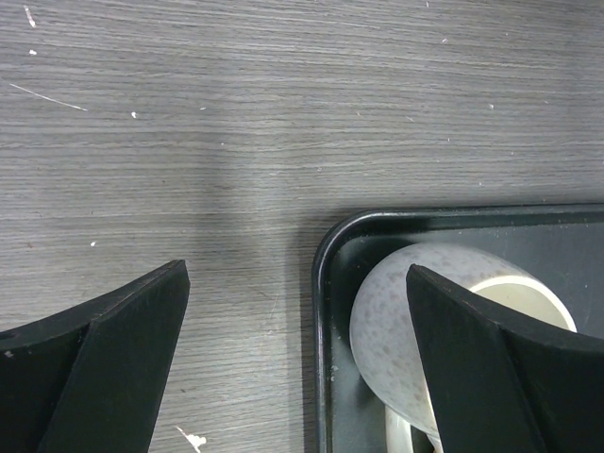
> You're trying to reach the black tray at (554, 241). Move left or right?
Pretty sure it's right.
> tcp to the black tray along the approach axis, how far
Approximately 3.1 in.
